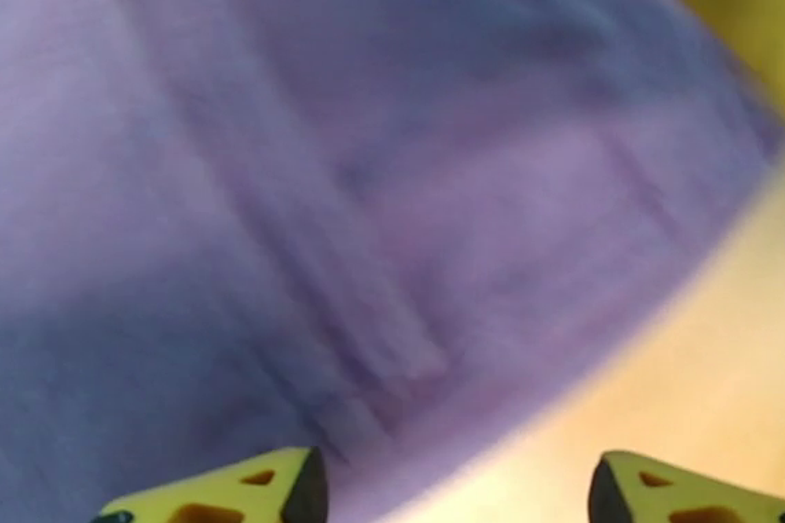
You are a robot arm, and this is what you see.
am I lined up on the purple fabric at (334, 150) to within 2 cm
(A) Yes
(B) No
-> B
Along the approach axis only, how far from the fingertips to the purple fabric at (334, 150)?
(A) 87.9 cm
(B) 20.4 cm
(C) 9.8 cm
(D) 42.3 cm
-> C
